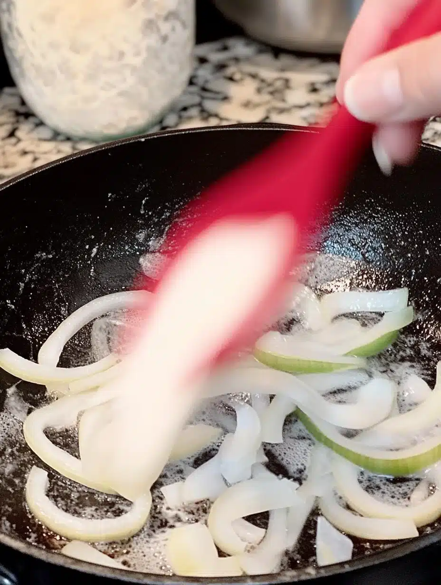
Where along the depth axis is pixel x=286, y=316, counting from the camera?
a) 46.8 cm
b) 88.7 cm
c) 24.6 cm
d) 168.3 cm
a) 46.8 cm
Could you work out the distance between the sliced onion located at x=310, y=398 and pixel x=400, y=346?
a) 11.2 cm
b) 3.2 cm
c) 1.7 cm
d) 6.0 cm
d) 6.0 cm
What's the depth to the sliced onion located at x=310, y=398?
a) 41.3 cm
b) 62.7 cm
a) 41.3 cm
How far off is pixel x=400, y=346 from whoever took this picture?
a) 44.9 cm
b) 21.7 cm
a) 44.9 cm
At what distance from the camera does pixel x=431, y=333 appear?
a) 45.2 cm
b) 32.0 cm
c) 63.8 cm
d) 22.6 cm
a) 45.2 cm
